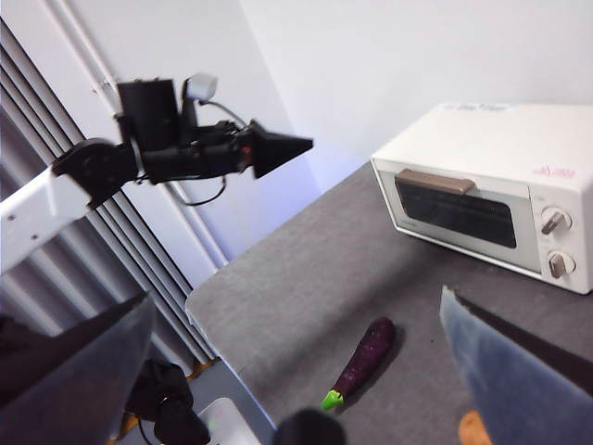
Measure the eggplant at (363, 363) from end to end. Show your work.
Real size ≈ 14.6 cm
Opposite edges: (338, 404), (389, 321)
Size in pixels = sqrt((389 - 338)^2 + (404 - 321)^2) = 97 px
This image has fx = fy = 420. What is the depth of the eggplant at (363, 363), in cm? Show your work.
Depth = focal length * real size / size in pixels = 420 * 14.6 / 97 = 63.2 cm
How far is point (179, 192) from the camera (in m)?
1.537
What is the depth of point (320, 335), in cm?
73.2
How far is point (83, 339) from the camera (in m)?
0.094
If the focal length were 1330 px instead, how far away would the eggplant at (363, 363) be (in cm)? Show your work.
Depth = focal length * real size / size in pixels = 1330 * 14.6 / 97 = 200.2 cm
